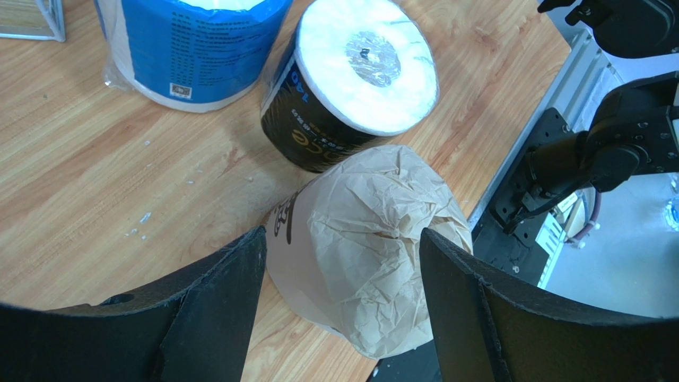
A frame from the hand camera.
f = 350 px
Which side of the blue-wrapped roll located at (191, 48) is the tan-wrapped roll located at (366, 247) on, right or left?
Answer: right
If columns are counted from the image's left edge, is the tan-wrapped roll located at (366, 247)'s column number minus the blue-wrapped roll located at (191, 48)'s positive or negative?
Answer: positive
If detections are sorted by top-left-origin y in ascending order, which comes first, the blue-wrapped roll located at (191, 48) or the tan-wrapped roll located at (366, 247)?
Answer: the blue-wrapped roll
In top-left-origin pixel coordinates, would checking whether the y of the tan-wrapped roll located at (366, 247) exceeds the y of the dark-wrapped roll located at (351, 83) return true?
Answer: yes
